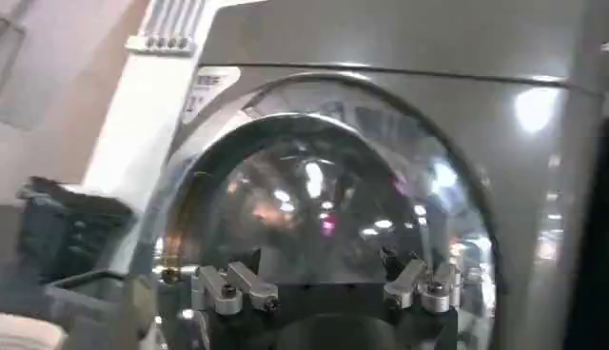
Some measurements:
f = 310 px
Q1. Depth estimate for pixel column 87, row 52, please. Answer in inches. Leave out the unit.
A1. 56.5

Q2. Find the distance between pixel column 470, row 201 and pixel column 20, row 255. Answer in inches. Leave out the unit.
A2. 84.4

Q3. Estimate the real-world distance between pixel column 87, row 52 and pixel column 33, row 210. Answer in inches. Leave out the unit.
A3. 32.2

